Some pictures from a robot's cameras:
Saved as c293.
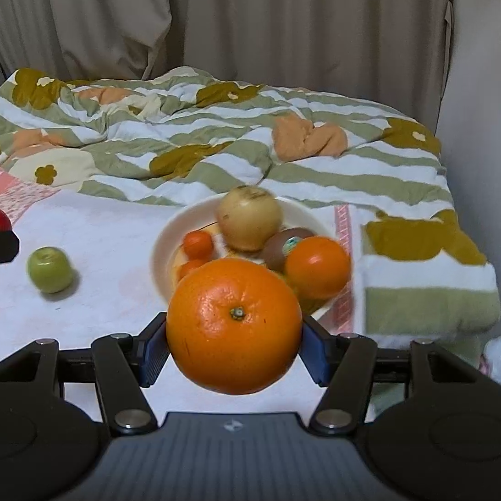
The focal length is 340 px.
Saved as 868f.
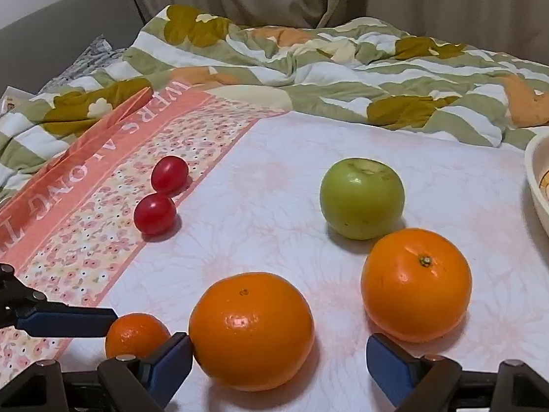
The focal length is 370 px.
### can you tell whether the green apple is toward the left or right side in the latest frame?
Right

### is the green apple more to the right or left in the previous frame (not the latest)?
Left

